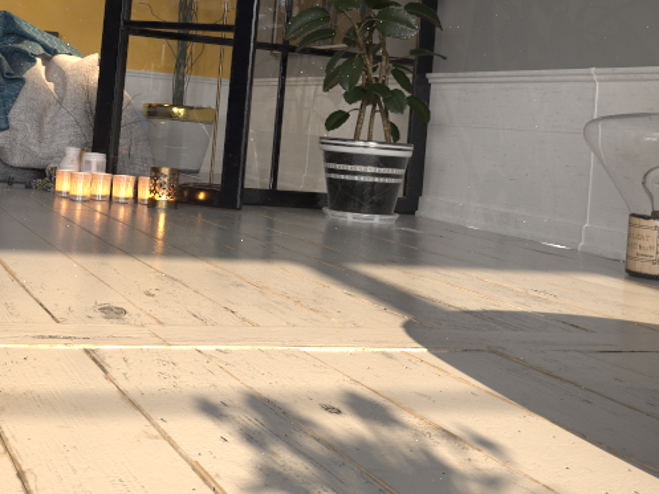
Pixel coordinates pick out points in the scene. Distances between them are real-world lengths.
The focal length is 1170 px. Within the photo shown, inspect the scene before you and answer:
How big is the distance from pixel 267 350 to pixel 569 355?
1.60ft

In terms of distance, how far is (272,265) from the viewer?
2700 mm

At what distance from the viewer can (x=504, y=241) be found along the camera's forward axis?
3965 millimetres

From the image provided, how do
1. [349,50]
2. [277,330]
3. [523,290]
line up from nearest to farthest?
[277,330], [523,290], [349,50]

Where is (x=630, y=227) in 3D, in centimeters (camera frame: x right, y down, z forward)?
(80, -5, 315)

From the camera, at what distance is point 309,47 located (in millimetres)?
4692

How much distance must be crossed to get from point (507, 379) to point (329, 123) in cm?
287

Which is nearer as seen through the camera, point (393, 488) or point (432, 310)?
point (393, 488)

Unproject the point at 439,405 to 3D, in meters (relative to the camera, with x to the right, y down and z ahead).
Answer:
(0.13, 0.19, 1.44)

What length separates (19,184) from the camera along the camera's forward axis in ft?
15.5

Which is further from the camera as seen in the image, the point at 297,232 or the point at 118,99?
the point at 118,99

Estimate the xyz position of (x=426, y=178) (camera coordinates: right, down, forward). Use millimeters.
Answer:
(405, -289, 4928)

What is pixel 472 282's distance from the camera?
106 inches

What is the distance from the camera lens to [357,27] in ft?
13.8

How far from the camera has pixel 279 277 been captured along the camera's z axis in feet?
8.22

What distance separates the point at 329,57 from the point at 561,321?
270cm

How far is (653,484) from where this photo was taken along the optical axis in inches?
46.7

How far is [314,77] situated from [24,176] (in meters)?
1.26

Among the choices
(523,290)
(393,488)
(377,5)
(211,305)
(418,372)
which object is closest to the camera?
(393,488)

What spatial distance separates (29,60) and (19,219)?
1757 mm

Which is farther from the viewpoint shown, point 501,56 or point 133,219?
point 501,56

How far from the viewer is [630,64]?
12.1 feet

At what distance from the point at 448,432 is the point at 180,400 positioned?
30 cm
